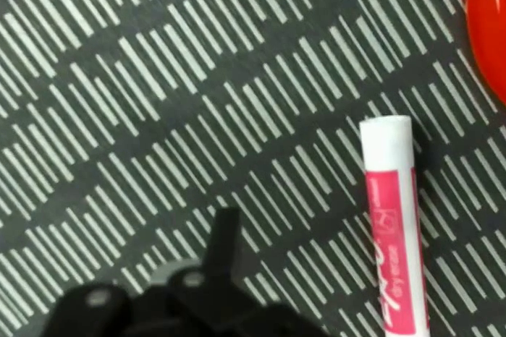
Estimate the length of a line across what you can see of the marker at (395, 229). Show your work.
Real size ≈ 1.7 cm
Endpoints: (371, 232), (419, 228)
Size in pixels = √((419 − 371)² + (232 − 228)²) = 48 px
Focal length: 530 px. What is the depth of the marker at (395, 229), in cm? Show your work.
Depth = focal length × real size / size in pixels = 530 × 1.7 / 48 = 18.8 cm
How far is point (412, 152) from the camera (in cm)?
19.1
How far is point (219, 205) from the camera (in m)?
0.207
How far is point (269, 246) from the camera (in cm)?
21.0
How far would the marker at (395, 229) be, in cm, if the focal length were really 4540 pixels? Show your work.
Depth = focal length × real size / size in pixels = 4540 × 1.7 / 48 = 160.8 cm
